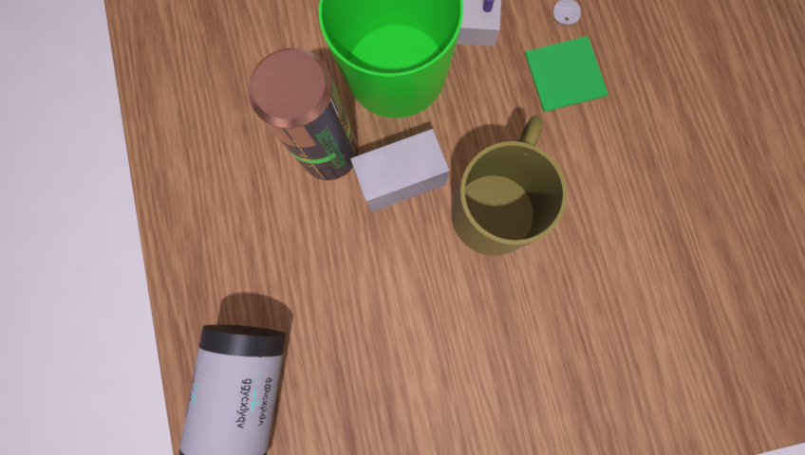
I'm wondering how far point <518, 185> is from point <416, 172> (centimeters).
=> 9.9
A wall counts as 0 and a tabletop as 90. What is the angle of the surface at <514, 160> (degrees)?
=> 0
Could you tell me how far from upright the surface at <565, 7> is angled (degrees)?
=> 90
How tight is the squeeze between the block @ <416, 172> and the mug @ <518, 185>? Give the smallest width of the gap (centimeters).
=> 1.2
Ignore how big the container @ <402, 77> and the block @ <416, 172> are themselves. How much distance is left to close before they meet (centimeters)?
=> 3.1
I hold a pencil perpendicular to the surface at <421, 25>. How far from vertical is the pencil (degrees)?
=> 85
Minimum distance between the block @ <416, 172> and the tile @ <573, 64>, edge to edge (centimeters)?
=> 10.7
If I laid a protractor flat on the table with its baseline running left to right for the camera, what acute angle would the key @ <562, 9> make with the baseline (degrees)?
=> 83
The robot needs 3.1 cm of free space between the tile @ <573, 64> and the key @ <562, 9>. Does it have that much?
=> No
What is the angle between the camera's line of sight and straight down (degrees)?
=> 9
